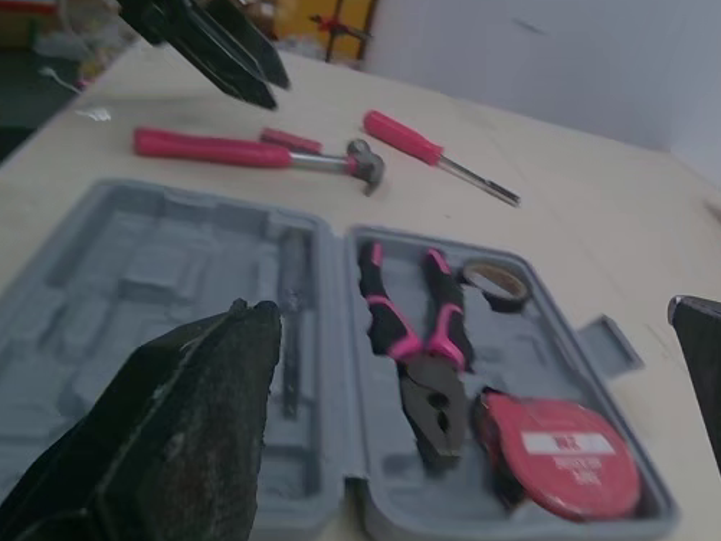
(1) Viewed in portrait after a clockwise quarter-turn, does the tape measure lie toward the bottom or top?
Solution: Bottom.
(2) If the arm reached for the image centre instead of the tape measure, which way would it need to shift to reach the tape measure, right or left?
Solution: Right.
